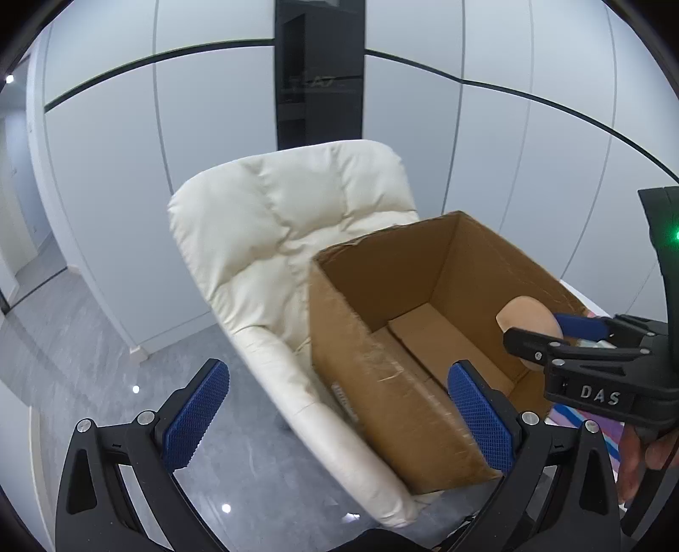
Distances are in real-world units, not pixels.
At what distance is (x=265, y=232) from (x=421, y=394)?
0.341m

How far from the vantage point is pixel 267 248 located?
417mm

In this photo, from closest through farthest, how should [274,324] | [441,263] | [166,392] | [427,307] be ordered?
[274,324], [441,263], [427,307], [166,392]

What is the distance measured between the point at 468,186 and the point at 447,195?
183mm

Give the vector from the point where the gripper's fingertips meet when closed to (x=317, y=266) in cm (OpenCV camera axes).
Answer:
(-2.0, -5.6, 13.2)

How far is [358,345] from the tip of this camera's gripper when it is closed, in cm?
9.4

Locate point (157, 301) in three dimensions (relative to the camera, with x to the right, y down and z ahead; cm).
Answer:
(-67.4, 5.4, 80.6)

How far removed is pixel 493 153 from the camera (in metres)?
1.122

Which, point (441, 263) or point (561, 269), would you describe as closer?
point (441, 263)

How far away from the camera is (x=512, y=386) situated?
384 millimetres

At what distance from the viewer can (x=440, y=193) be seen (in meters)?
1.497

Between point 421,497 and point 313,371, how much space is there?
10.47 inches

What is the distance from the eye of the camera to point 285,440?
69.8cm

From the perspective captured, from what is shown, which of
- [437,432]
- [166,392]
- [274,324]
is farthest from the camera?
[166,392]

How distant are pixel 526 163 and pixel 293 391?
1.473m

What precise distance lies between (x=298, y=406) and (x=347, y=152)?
1.574ft

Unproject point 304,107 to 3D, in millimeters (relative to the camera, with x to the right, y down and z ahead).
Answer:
(-114, -624, 743)

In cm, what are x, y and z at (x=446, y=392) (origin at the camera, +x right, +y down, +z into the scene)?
(18.2, 17.6, 38.4)

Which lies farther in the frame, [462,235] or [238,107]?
[238,107]

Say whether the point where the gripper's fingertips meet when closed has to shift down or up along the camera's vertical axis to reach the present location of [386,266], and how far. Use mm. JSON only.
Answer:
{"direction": "up", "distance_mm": 65}

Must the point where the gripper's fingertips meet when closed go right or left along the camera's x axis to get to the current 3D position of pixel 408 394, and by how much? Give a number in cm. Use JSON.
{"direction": "right", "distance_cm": 5.3}

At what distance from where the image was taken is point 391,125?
982mm

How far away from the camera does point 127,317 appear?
0.746 m

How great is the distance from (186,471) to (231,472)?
159mm

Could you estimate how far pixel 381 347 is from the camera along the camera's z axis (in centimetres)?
19.6

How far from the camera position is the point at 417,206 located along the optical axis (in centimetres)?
141.9

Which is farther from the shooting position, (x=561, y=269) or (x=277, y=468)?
(x=561, y=269)
